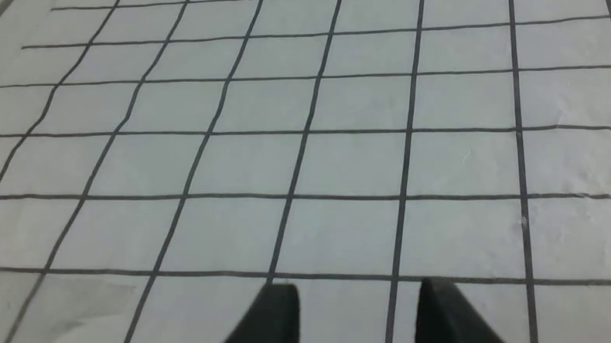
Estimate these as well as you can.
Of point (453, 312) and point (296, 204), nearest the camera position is point (453, 312).
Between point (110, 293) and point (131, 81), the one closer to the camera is point (110, 293).
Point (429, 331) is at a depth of 0.101 m.
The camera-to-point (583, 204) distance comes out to 0.259 m.
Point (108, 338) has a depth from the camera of 0.249 m.
